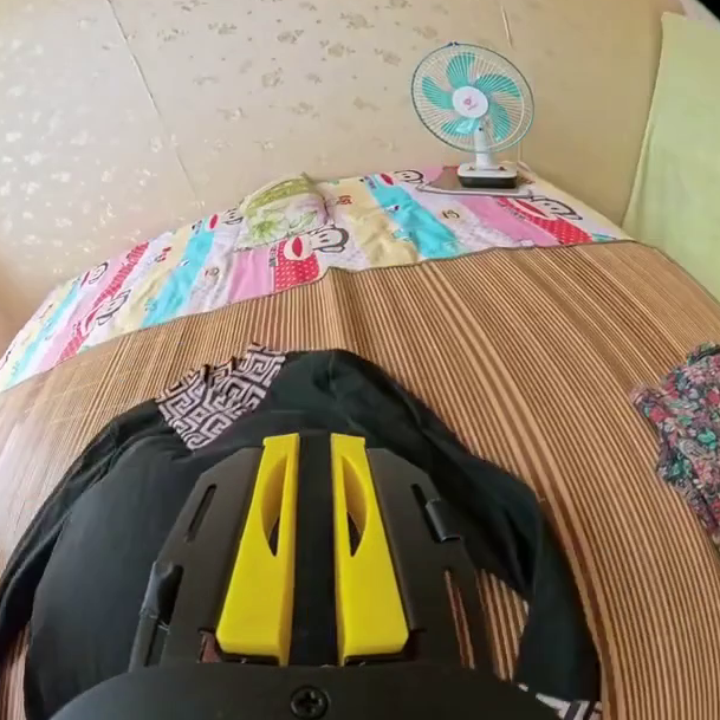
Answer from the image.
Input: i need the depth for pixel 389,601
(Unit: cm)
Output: Approximately 5.8 centimetres.
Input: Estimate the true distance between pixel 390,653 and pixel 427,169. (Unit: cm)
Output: Approximately 140.9 centimetres.
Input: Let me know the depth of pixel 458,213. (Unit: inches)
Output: Approximately 32.9 inches.
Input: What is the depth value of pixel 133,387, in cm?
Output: Approximately 50.7 centimetres.
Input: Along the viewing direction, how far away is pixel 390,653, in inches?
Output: Approximately 1.9 inches.
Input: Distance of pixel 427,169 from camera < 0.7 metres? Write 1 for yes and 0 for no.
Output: 0
